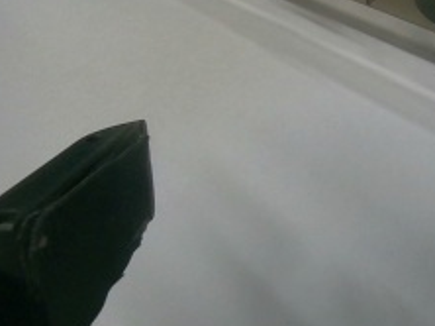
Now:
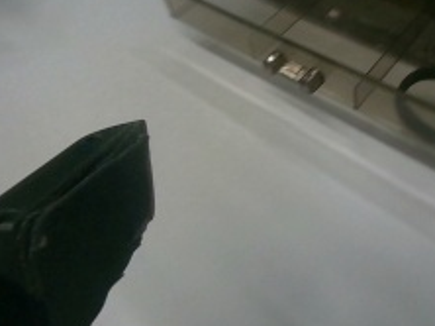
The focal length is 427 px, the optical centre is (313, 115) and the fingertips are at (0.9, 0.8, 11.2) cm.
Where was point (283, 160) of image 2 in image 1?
[288, 68]
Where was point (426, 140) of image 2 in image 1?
out of view
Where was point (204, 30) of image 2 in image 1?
out of view
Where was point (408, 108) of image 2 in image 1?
out of view
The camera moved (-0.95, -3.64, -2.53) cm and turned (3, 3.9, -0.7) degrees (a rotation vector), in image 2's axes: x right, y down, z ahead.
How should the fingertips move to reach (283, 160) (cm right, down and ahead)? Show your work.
Match in image 1: (288, 68)
Lens distortion: small
With the camera's turn undone = (288, 68) rotated by (-3, -3.9, 0.7) degrees = (259, 90)
Parallax in y = 90 - 160 = -70 px
Pixels from centre = 90 - 115 = -25 px
Depth = (focal length × move down - pixels from centre × move ahead) / parallax = (427 × (-3.64) - (-25) × (-2.53)) / (-70) = (-1554.28 - 63.25) / (-70) = -1617.53 / (-70) = 23.1 cm
Right of the camera = (x - centre x) × depth / focal length = (283 - 313) × 23.1 / 427 = -1.6 cm
Down from the camera = (y - centre y) × depth / focal length = (160 - 115) × 23.1 / 427 = 2.4 cm
From the fingertips = (right, down, depth) - fingertips = (-1.6, 2.4, 23.1) - (0.9, 0.8, 11.2) = (-2.5, 1.6, 11.9) cm
Between the fingers? no
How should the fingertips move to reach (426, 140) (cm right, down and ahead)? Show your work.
Match in image 1: out of view, so can't triangulate
Estimated depth ≈ 20.5 cm
Right of the camera = (x - centre x) × depth / focal length = (426 - 313) × 20.5 / 427 = 5.4 cm
Down from the camera = (y - centre y) × depth / focal length = (140 - 115) × 20.5 / 427 = 1.2 cm
From the fingertips = (right, down, depth) - fingertips = (5.4, 1.2, 20.5) - (0.9, 0.8, 11.2) = (4.5, 0.4, 9.3) cm
Between the fingers? no
